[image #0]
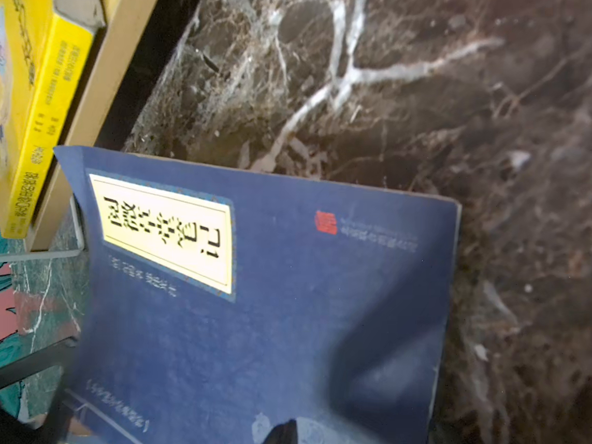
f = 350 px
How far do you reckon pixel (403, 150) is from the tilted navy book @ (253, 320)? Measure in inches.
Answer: 2.9 in
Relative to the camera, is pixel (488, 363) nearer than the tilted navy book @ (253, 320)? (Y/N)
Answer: Y
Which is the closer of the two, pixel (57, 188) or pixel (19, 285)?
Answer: pixel (57, 188)
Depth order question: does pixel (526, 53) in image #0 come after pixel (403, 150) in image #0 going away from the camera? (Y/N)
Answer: N
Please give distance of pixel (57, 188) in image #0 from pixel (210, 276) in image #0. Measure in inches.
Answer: 6.4 in
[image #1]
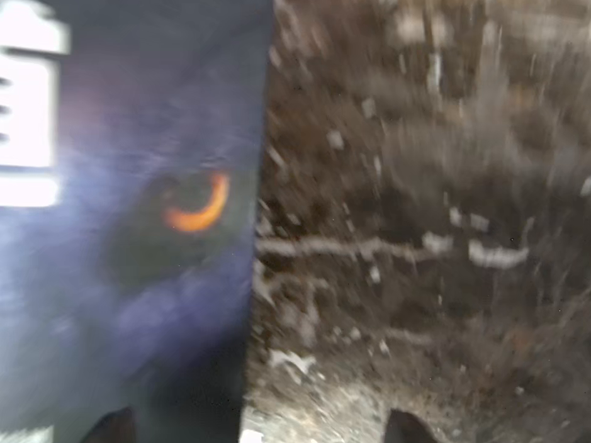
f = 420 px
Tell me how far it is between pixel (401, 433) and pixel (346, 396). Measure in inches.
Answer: 4.1 in
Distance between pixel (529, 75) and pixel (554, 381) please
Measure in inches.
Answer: 4.5 in
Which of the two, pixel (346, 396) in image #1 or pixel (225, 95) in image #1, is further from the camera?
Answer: pixel (346, 396) in image #1
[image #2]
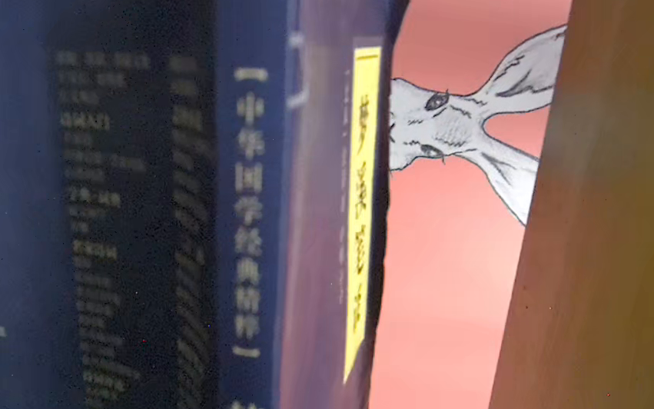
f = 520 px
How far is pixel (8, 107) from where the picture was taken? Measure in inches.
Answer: 3.4 in
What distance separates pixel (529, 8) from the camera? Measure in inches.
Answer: 15.7 in
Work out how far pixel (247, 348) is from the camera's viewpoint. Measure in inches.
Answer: 2.3 in
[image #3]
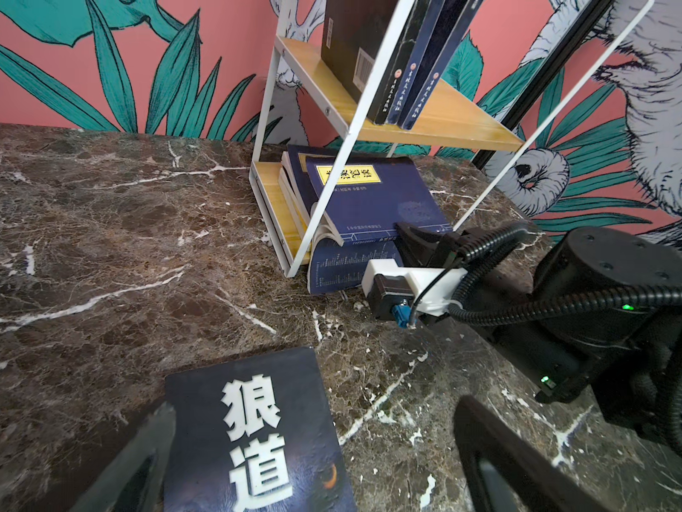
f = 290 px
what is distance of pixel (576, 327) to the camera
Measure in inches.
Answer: 8.4 in
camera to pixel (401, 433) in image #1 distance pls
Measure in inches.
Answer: 3.3 in
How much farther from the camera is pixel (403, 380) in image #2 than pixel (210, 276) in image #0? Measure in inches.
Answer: 13.3 in
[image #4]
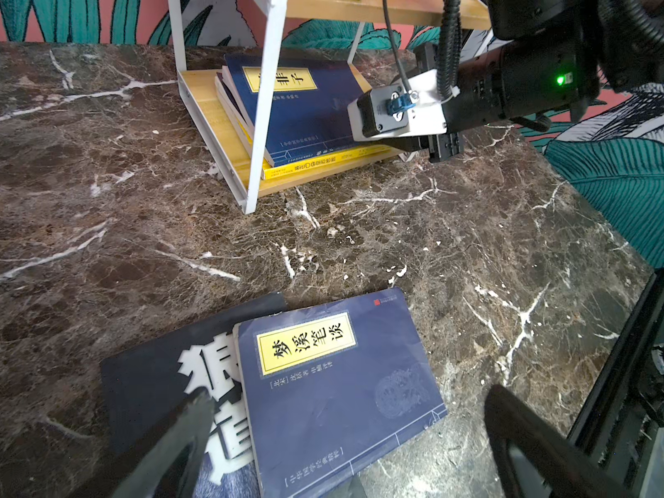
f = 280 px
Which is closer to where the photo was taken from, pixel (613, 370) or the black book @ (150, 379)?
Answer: the black book @ (150, 379)
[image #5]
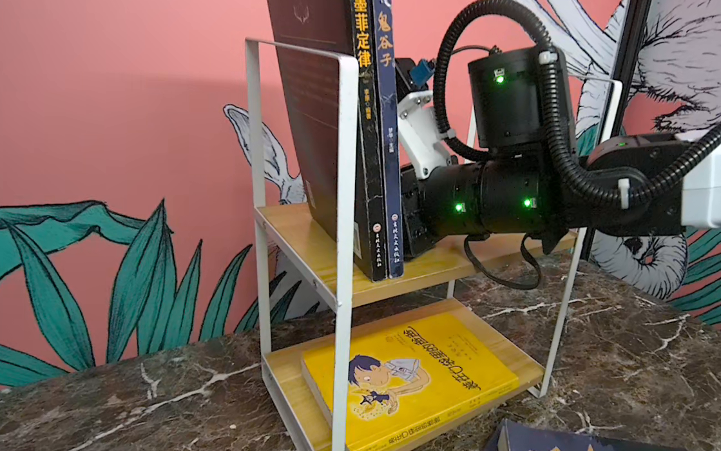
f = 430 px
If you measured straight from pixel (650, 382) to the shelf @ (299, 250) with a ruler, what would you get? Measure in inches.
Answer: 20.0 in
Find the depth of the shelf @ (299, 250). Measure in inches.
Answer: 15.4 in
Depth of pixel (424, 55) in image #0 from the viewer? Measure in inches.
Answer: 3.6 in
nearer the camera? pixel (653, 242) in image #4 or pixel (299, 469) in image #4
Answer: pixel (299, 469) in image #4
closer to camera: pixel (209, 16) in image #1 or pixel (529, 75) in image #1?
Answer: pixel (209, 16) in image #1
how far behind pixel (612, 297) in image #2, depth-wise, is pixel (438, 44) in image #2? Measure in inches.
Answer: 8.7 in
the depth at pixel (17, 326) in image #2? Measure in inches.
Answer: 3.8 in
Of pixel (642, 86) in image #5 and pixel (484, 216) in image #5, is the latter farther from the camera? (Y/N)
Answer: N
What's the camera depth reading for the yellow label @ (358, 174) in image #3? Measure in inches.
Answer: 15.6 in
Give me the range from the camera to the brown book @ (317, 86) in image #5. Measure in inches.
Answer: 13.0 in
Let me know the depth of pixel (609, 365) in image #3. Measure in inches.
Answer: 9.2 in
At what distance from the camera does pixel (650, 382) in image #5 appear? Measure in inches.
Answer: 20.9 in
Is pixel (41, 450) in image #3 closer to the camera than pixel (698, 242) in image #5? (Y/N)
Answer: Y
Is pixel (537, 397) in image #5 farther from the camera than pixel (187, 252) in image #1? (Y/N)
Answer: Y
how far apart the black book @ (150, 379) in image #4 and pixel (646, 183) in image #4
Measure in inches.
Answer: 35.7 in
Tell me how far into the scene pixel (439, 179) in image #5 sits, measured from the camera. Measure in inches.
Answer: 14.1 in
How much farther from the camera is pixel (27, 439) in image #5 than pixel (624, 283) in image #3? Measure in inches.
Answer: 11.9 in
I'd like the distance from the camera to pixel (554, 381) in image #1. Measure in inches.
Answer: 6.8 in
